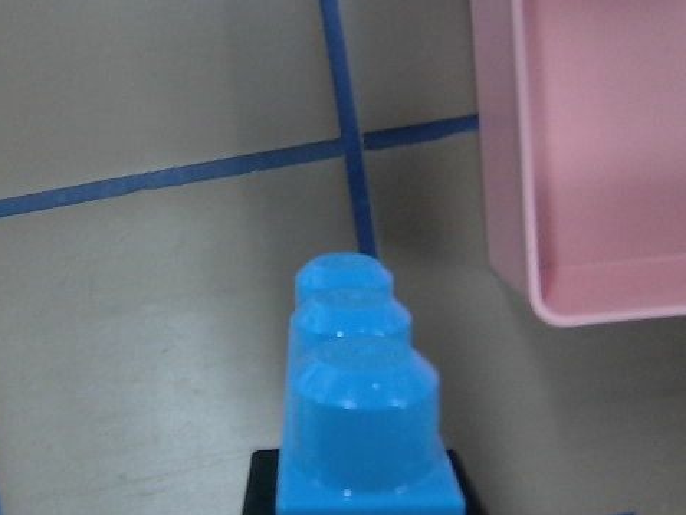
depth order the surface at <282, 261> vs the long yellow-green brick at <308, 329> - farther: no long yellow-green brick in view
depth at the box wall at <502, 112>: 31 centimetres
